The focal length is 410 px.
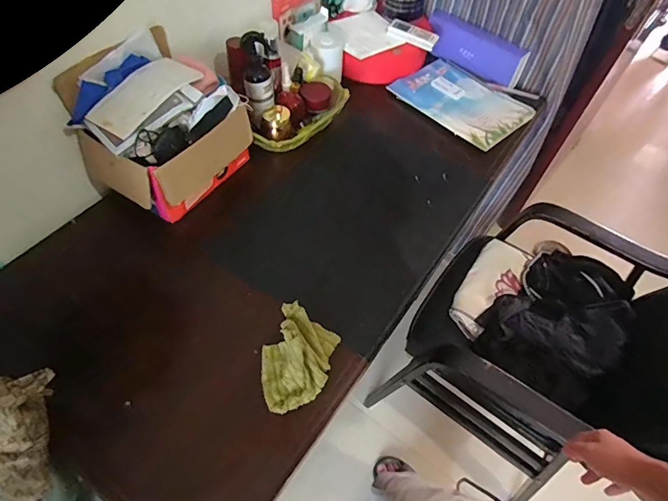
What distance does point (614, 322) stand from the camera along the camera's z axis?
0.953 meters

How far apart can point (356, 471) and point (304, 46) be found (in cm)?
115.9

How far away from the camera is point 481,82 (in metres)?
1.021

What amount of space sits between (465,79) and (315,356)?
2.598 feet

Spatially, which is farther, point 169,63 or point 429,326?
point 429,326

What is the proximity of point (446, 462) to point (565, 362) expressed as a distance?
537 millimetres

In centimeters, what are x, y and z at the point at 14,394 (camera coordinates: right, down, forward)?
(-36.0, 16.2, 46.5)

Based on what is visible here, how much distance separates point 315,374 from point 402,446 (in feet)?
2.648

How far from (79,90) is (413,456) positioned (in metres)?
1.225

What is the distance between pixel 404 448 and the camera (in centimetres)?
124.3

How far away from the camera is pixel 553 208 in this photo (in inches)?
42.13

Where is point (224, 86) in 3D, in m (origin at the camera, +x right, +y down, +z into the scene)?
(-0.188, -0.281, 0.704)

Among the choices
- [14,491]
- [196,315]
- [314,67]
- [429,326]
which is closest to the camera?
[14,491]

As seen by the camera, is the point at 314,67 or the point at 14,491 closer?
the point at 14,491

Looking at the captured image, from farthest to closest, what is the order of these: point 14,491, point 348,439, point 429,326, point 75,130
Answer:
point 348,439 → point 429,326 → point 75,130 → point 14,491

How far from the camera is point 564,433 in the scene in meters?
0.749

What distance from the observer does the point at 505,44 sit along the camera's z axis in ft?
3.240

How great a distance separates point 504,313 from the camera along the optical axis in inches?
37.27

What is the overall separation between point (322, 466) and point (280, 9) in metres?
1.203

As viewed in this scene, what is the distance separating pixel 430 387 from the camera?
3.306ft

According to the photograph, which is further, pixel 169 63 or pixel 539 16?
pixel 539 16

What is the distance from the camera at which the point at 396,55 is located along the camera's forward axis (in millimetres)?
987

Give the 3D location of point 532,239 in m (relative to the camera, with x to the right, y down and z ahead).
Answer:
(0.819, -0.043, 1.698)
